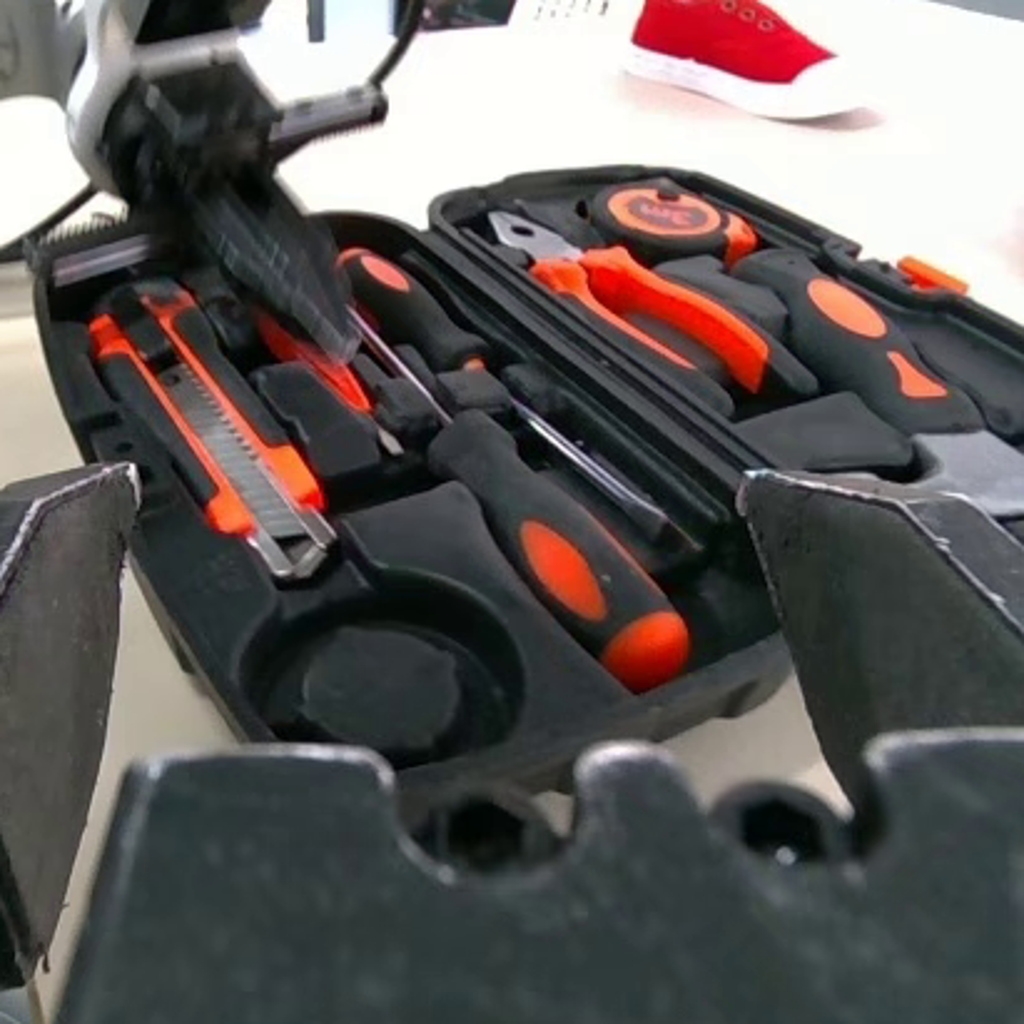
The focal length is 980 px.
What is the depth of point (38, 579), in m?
0.074
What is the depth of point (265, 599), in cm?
22.3
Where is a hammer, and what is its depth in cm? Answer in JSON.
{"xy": [855, 350], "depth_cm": 31.1}
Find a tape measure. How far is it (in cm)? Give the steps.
Position in the image: (663, 222)
Edge pixels: (596, 224), (748, 224)
Size in pixels = 748 - 596 = 152 px
Actual size ≈ 6.2 cm
Distance = focal length · actual size / size in pixels = 980 · 6.2 / 152 = 40.0 cm
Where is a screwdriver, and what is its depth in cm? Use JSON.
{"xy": [601, 596], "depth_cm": 22.2}
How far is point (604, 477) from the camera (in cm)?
25.8
